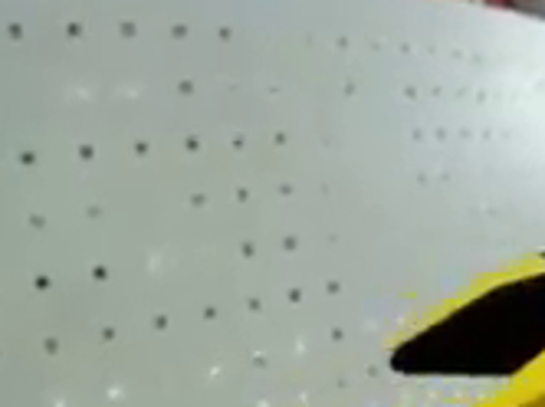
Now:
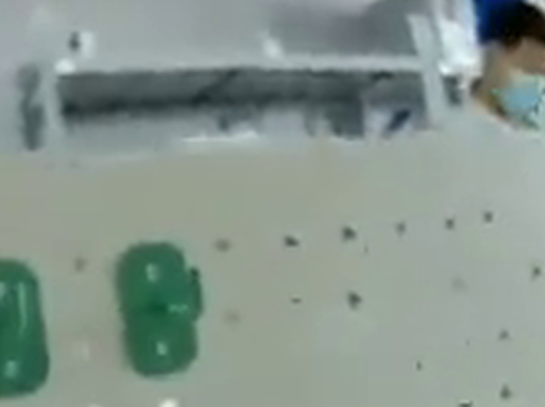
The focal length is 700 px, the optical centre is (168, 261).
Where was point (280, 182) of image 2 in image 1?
out of view
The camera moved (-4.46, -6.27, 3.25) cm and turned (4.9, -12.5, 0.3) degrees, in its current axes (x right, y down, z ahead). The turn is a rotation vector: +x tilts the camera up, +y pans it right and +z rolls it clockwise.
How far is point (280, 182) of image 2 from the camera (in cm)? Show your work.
In image 1: out of view, so can't triangulate
Depth by eye ≈ 25.3 cm
